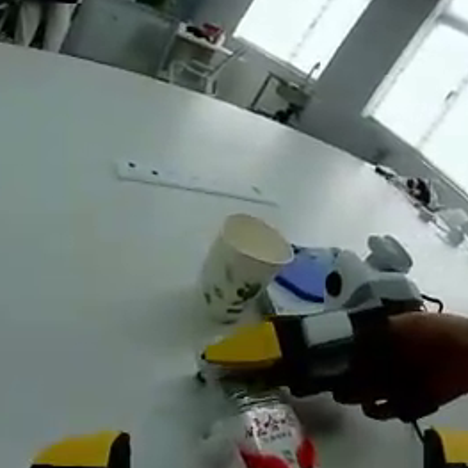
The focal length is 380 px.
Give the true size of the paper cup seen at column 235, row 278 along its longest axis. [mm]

91 mm

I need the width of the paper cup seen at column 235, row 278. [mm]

54 mm

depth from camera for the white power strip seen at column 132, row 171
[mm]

454 mm

